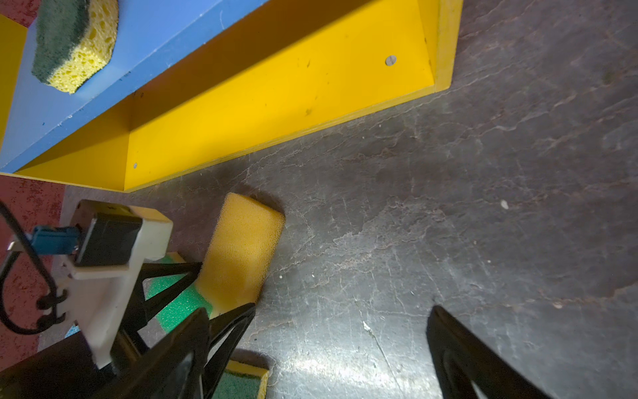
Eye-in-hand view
For the fingertips to meet the blue board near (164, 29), what sideways, vertical and forward/back shift is required? Measure in m. Just the number. Count right and up and forward as positive. Answer: (-0.09, 0.11, 0.09)
Sideways distance, fingertips to the plain yellow rectangular foam sponge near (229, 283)? Measure in m. Just the number. Count right as positive. Answer: -0.09
What forward distance along the gripper's pointing direction separates the fingertips from the plain yellow rectangular foam sponge? Measure in m. Just the number. Answer: 0.11
